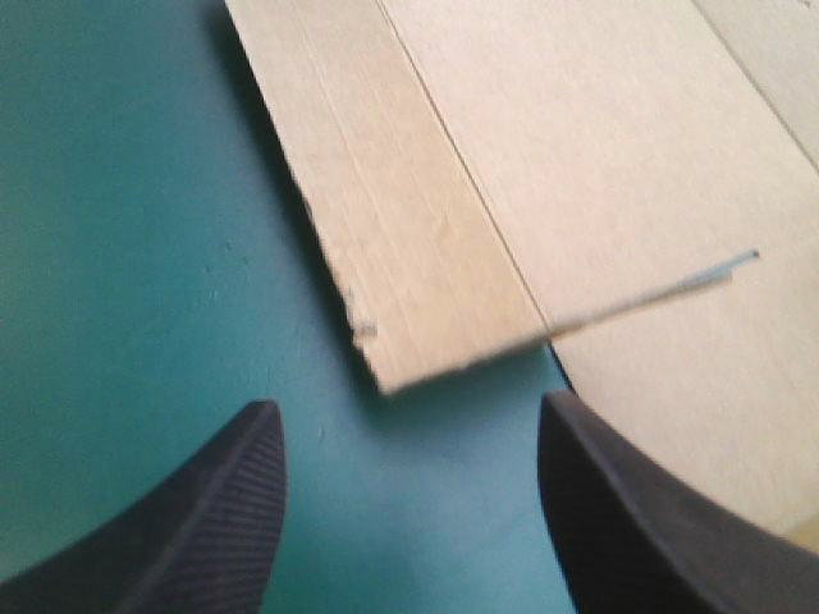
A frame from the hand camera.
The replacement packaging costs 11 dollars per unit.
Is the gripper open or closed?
It is open.
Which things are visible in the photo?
The photo shows a folded piece of tan cardboard, a teal-green surface and two dark gripper fingers.
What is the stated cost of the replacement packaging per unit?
The stated cost is 11 dollars per unit.
Is the target, the spot at (x=128, y=256), left or right of where the fingers are?
left
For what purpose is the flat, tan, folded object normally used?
It appears to be cardboard, which is normally used for packaging and for making boxes.
